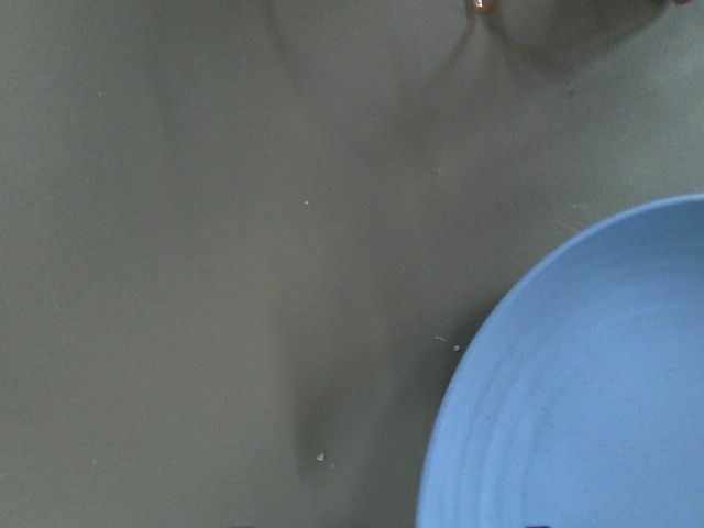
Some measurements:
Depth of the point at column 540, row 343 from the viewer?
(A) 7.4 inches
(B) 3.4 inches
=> (A)
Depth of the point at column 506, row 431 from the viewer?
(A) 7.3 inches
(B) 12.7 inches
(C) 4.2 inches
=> (A)
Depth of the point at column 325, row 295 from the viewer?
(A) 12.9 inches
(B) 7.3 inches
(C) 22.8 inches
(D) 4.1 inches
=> (B)
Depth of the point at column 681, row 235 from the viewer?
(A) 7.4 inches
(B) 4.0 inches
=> (A)
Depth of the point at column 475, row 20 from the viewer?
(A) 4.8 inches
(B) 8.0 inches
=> (B)
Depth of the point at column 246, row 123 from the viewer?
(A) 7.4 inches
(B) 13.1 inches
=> (A)
